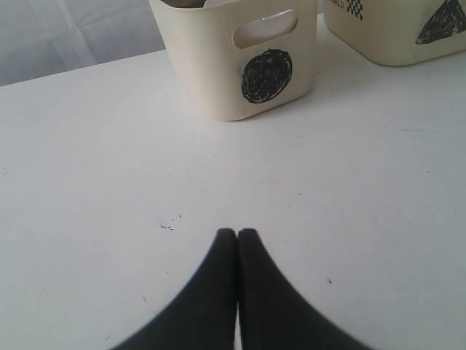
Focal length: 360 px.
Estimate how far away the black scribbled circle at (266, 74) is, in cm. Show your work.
Real span ≈ 7.1 cm
Endpoints: (244, 97), (287, 54)
Span in pixels = √((287 − 244)² + (97 − 54)²) = 61 px
Depth = focal length × real span ÷ span in pixels = 360 × 7.1 ÷ 61 = 41.9 cm
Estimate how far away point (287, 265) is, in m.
0.287
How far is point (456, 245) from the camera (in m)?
0.277
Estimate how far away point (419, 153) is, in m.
0.366
